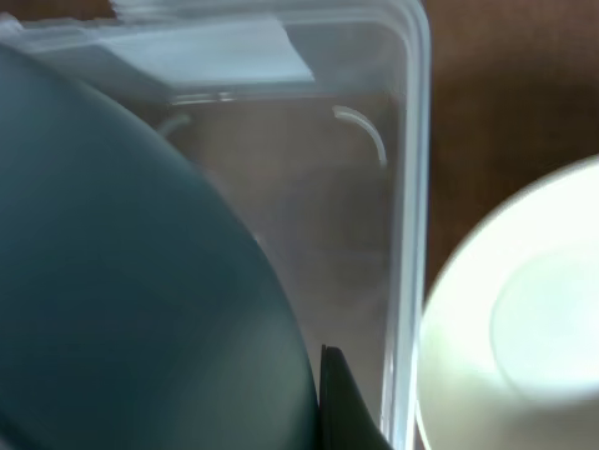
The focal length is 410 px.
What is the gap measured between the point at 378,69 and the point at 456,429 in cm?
17.4

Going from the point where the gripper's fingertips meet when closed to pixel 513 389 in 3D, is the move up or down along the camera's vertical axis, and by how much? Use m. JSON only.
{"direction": "down", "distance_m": 0.051}

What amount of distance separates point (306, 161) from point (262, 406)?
0.579ft

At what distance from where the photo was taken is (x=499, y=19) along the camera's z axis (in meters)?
0.197

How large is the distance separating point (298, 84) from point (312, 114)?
1.8 centimetres

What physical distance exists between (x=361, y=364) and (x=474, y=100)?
0.154 meters

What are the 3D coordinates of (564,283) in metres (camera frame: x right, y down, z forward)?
(0.130, 0.028, 0.199)

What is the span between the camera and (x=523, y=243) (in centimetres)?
19.6

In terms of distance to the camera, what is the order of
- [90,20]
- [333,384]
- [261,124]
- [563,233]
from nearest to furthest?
1. [333,384]
2. [563,233]
3. [261,124]
4. [90,20]

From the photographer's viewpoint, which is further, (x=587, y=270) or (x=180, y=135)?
(x=180, y=135)

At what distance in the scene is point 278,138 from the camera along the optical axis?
234 mm

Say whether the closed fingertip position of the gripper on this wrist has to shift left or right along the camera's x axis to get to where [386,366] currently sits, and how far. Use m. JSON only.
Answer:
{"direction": "right", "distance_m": 0.050}

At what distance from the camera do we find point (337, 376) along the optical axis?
0.078 m

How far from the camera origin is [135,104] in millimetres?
258

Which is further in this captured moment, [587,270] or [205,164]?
[205,164]

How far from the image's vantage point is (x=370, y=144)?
0.723ft

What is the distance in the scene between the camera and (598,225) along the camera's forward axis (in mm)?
191

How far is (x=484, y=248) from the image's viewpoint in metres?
0.173

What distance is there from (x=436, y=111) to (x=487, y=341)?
0.122m

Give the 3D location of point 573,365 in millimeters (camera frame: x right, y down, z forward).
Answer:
(136, 70, 201)

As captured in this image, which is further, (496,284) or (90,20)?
(90,20)

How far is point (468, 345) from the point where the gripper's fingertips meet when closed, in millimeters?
145

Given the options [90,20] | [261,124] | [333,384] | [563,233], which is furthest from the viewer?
[90,20]

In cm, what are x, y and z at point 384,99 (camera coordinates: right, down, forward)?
(4.5, -6.7, 21.6)

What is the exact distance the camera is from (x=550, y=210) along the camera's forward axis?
181mm

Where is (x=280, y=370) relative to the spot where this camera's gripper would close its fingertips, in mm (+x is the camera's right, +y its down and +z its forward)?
(-2, -7, -19)

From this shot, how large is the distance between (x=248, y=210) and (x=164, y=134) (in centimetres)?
7.5
